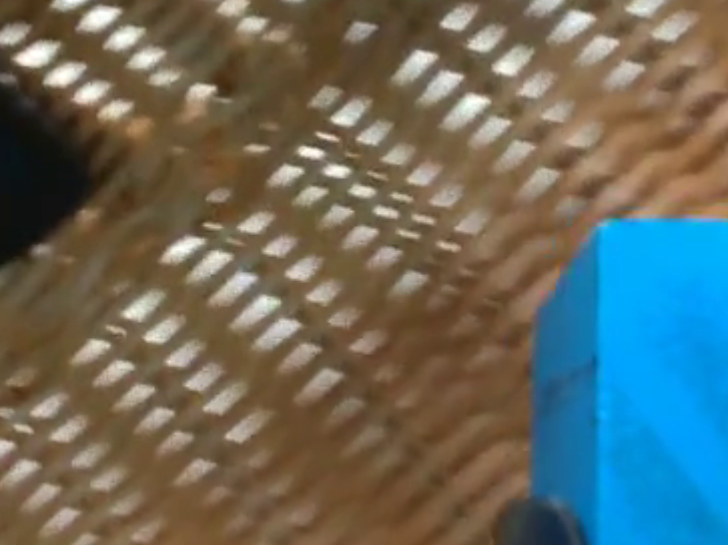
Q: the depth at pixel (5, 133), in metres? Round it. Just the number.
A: 0.16
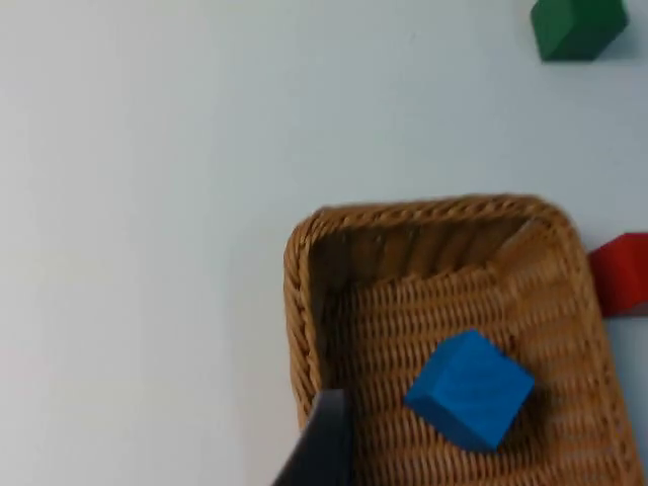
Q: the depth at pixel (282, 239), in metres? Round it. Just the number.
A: 0.44
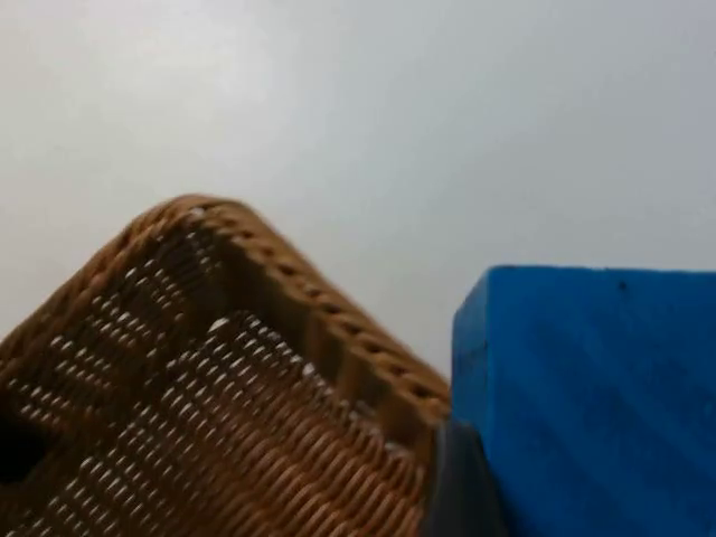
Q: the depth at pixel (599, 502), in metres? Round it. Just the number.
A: 0.10
